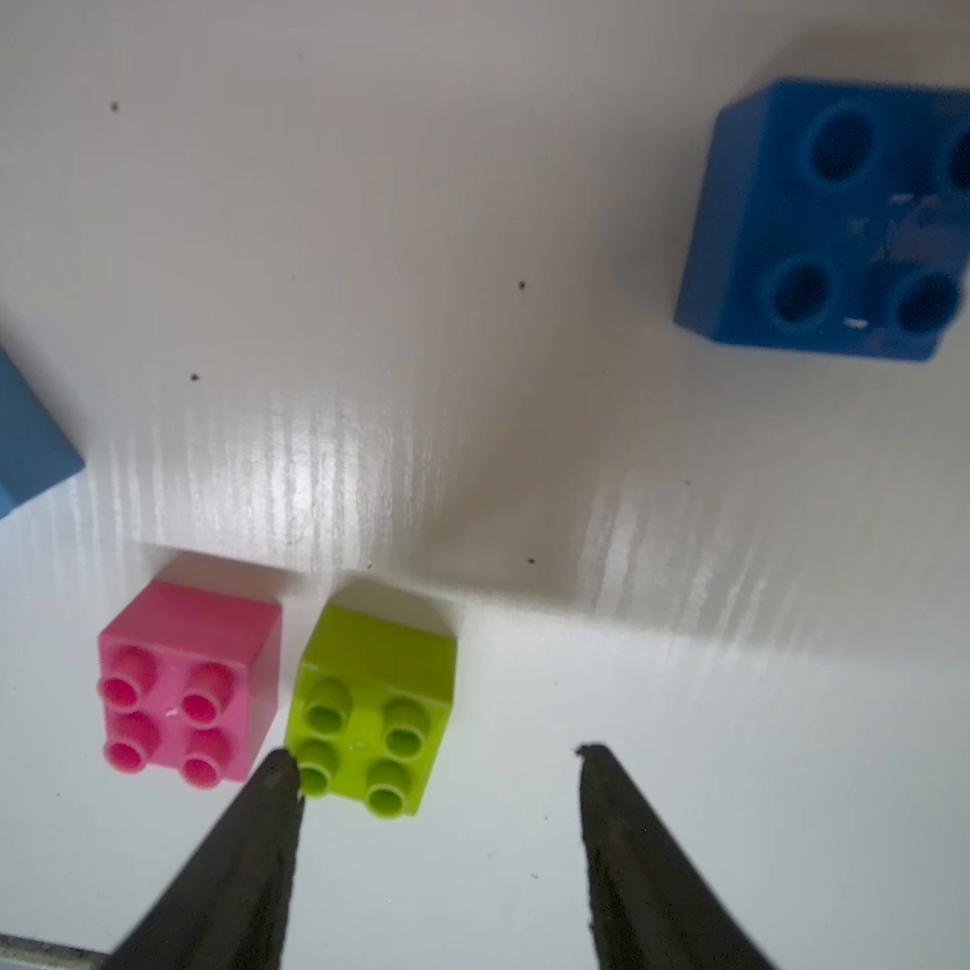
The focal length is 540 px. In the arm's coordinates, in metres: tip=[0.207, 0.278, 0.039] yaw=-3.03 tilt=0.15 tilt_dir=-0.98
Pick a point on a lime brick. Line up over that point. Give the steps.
Lime brick: at (373, 714)
Where the gripper would land: (436, 714)
Gap right in the picture ≈ -0.013 m
Gap up in the picture ≈ -0.001 m
Picture right, in the arm's axes = (cos(yaw), sin(yaw)) = (cos(-3.03), sin(-3.03)) = (-0.994, -0.111)
Picture up, in the arm's axes = (-sin(yaw), cos(yaw)) = (0.111, -0.994)
Move = gap right · picture right + gap up · picture up = -0.013 · (-0.994, -0.111) + (-0.001) · (0.111, -0.994) = (0.013, 0.002) m
Target = tip + move = (0.207, 0.278) + (0.013, 0.002) = (0.220, 0.280) m
Distance to move = √(0.013² + 0.002²) = 0.013 m
Lined up already (within 0.02 m)? 0.013 < 0.02, so yes
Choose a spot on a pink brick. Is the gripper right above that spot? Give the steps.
Pink brick: at (189, 680)
Where the gripper would land: (436, 714)
Gap right in the picture ≈ -0.052 m
Gap up in the picture ≈ 0.004 m
Picture right, in the arm's axes = (cos(yaw), sin(yaw)) = (cos(-3.03), sin(-3.03)) = (-0.994, -0.111)
Picture up, in the arm's axes = (-sin(yaw), cos(yaw)) = (0.111, -0.994)
Move = gap right · picture right + gap up · picture up = -0.052 · (-0.994, -0.111) + 0.004 · (0.111, -0.994) = (0.052, 0.002) m
Target = tip + move = (0.207, 0.278) + (0.052, 0.002) = (0.259, 0.280) m
Distance to move = √(0.052² + 0.002²) = 0.052 m
Lined up (within 0.02 m)? 0.052 ≥ 0.02, so no
